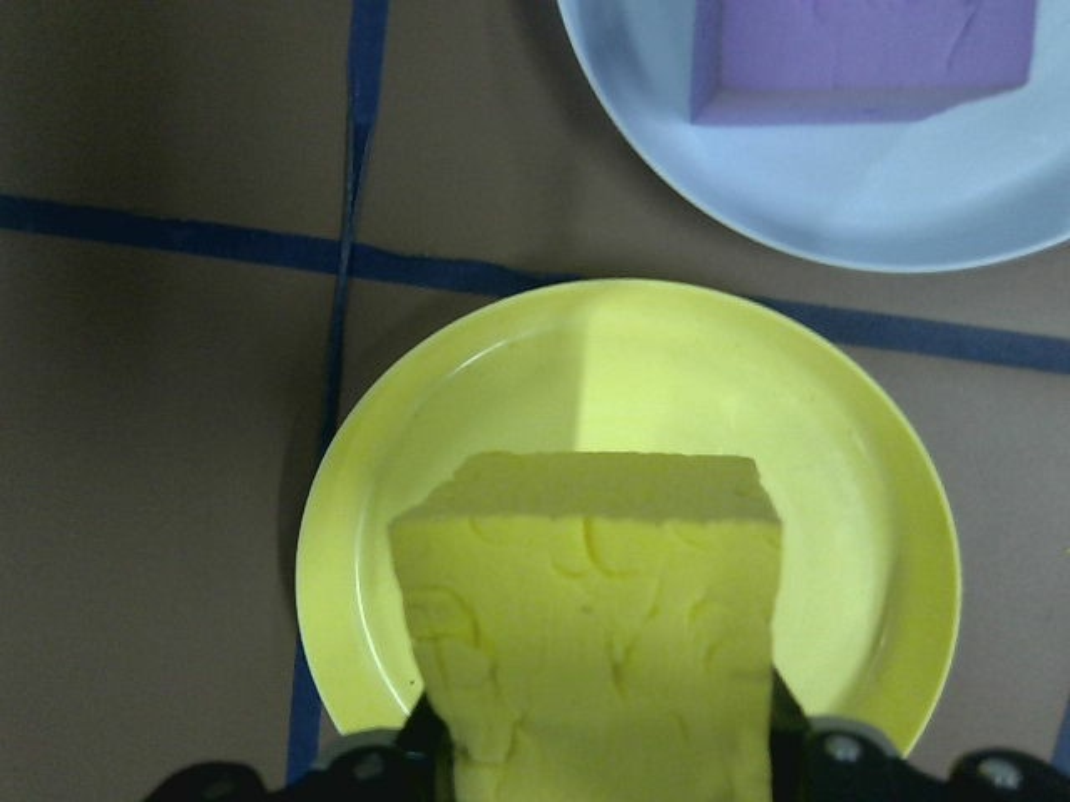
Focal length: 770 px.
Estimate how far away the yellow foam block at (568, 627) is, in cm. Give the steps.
Actual span ≈ 5.4 cm
Edges: (408, 627), (769, 627)
Span in the image = 769 - 408 = 361 px
Depth = focal length · actual span / span in the image = 770 · 5.4 / 361 = 11.5 cm
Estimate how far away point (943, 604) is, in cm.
23.3
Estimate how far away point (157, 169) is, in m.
0.232
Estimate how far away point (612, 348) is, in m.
0.231
